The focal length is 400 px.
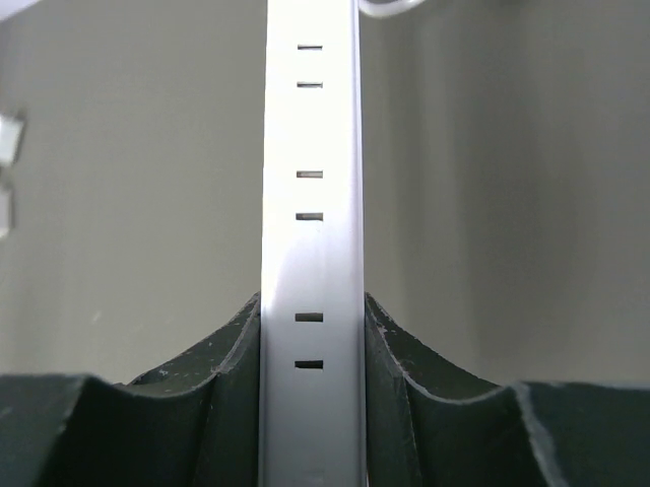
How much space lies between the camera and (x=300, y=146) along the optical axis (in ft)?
0.39

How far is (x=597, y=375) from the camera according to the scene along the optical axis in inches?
7.72

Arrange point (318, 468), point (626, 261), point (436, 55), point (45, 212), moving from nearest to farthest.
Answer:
point (318, 468) → point (626, 261) → point (436, 55) → point (45, 212)

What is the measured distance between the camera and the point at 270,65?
122 millimetres

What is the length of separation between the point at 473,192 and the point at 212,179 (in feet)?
0.70

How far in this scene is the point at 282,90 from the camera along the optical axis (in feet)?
0.40

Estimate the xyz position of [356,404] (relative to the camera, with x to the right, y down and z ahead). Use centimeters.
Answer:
(0.9, 4.2, 10.5)

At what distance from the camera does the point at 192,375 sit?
76 mm

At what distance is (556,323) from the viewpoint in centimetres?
20.7

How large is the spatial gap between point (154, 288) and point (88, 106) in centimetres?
24.1

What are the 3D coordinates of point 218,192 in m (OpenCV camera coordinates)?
(-0.090, -0.046, 0.336)

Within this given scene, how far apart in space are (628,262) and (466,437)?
19.7 centimetres

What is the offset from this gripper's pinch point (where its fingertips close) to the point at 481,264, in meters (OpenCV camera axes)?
(0.094, -0.010, 0.078)

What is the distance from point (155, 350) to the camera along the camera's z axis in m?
0.37

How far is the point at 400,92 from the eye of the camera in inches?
10.20

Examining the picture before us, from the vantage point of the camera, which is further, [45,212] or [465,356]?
[45,212]

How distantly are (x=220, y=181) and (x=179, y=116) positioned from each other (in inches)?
3.45

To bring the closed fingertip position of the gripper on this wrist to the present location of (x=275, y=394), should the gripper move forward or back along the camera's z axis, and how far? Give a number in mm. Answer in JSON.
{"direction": "back", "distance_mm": 43}

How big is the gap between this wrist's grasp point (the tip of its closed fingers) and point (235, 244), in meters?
0.19

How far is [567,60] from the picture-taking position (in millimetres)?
212

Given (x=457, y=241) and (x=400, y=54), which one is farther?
(x=400, y=54)

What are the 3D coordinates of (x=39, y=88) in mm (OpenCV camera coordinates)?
(-371, -206, 511)

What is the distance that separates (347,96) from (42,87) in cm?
55.9

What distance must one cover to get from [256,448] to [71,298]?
42.4 centimetres

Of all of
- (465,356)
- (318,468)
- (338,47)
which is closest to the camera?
(318,468)

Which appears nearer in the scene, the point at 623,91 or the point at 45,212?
the point at 623,91

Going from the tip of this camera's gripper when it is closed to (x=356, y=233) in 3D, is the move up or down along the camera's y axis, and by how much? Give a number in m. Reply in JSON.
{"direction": "up", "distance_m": 0.024}
